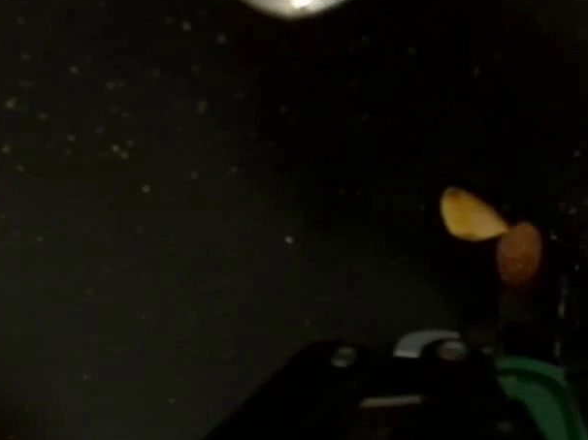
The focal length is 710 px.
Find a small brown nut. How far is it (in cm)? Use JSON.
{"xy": [520, 247], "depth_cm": 15.6}
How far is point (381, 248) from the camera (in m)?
0.157
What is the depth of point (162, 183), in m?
0.143
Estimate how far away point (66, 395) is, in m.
0.172
